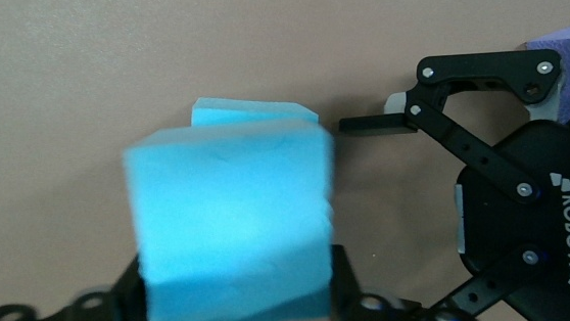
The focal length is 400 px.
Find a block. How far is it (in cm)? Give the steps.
Location: (230, 197)
Opposite edges: (134, 228), (328, 201)
Size in the image = √((328 − 134)² + (228 − 201)²) = 196 px
Physical size ≈ 5.9 cm
Distance from the camera = focal length × physical size / size in the image = 400 × 5.9 / 196 = 12.0 cm
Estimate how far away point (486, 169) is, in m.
0.16
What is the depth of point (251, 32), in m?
0.23
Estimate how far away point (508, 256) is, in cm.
14.8
